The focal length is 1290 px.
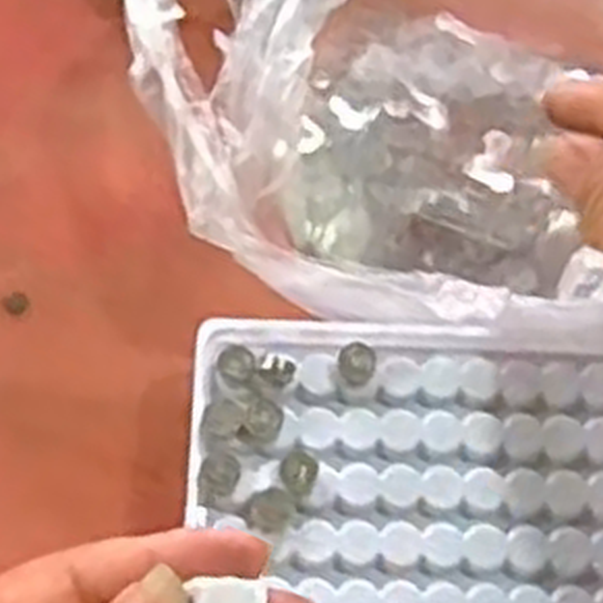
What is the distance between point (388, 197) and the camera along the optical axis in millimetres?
421

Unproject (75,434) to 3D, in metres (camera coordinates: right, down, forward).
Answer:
(-0.069, 0.040, 0.394)

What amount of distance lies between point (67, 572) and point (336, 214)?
16.0 centimetres

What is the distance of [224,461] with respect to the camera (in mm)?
357

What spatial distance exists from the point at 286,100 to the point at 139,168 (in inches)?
2.89

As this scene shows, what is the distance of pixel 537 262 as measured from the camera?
16.35 inches

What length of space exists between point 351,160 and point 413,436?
10.3cm

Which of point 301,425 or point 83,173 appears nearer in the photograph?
point 301,425

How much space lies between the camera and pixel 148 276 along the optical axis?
0.413m

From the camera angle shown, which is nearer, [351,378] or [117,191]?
[351,378]

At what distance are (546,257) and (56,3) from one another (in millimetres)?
194

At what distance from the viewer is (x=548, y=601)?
1.151 ft

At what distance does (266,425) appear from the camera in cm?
36.3

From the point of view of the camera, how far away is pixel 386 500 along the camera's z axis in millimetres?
359

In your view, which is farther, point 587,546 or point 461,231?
point 461,231

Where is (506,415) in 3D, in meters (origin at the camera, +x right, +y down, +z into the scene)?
(0.059, 0.032, 0.369)

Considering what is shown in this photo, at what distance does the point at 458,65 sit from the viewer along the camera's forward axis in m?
0.443

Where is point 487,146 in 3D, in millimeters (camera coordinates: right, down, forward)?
(62, -52, 431)

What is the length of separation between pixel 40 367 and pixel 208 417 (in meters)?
0.069

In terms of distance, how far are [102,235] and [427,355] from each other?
11.7cm

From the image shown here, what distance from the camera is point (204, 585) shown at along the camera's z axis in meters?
0.285
